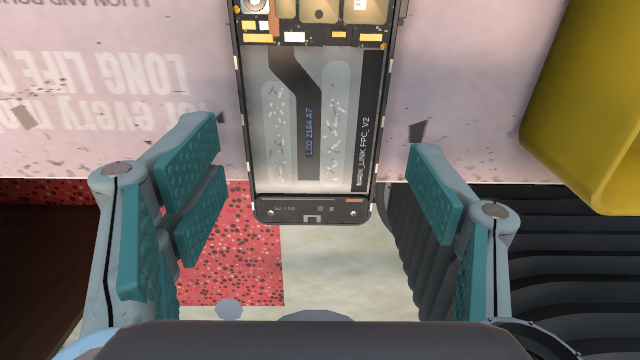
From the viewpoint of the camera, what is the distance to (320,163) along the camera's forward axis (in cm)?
17.0

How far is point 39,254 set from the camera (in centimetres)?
91.4

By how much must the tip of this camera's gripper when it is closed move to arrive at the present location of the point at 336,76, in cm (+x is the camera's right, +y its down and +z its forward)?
(1.0, -4.6, 1.2)

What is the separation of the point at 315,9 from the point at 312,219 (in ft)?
0.370

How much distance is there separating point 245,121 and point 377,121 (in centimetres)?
6.7

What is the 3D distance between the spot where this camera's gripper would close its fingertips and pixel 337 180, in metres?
0.046

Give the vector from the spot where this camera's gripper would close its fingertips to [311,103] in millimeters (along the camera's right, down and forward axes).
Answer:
(-2, -35, 19)

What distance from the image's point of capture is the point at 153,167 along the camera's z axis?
90 millimetres

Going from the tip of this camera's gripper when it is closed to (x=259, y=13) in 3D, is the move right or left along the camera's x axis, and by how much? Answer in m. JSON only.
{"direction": "left", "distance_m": 0.023}

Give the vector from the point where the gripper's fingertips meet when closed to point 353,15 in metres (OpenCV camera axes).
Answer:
(0.016, -0.066, -0.004)

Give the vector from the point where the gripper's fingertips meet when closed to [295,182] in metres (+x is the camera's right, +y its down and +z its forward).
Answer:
(-0.012, 0.005, 0.044)

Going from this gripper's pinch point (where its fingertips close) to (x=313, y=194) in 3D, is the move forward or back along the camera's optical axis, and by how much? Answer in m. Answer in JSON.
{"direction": "forward", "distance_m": 0.048}

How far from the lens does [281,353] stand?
20 millimetres

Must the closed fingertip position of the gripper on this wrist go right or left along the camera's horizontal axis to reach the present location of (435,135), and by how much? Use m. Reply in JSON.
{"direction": "right", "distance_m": 0.065}

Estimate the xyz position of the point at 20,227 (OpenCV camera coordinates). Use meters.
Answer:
(-0.997, 0.158, 1.012)

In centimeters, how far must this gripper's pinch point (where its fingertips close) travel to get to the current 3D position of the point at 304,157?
3.7

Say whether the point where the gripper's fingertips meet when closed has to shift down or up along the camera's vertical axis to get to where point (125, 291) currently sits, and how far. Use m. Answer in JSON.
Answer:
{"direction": "down", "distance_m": 0.023}

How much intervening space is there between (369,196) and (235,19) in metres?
0.113

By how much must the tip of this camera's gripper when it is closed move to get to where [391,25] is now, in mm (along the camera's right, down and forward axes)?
(33, -64, 0)

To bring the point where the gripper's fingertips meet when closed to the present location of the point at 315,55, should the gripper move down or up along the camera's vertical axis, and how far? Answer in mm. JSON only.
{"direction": "up", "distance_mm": 54}
